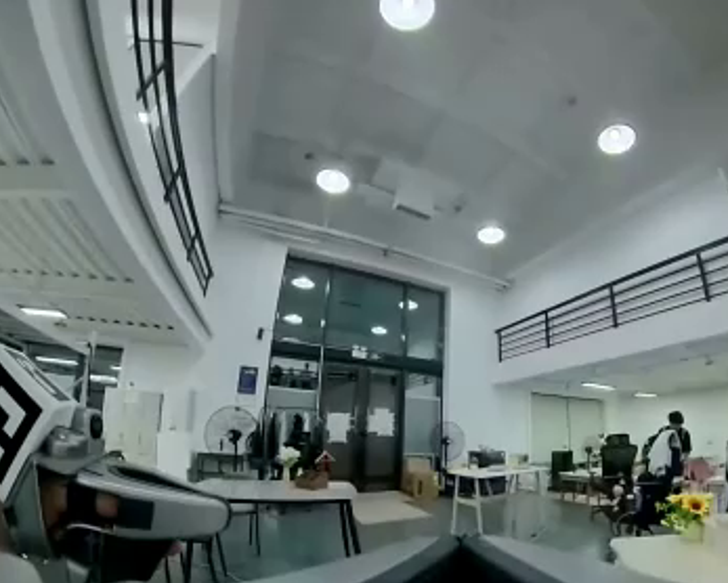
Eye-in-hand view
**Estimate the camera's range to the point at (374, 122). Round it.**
510 centimetres or so.

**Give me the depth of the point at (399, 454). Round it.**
Close to 557 centimetres.

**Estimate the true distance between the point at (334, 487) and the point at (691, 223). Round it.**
585 centimetres

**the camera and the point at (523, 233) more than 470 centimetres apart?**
Yep.

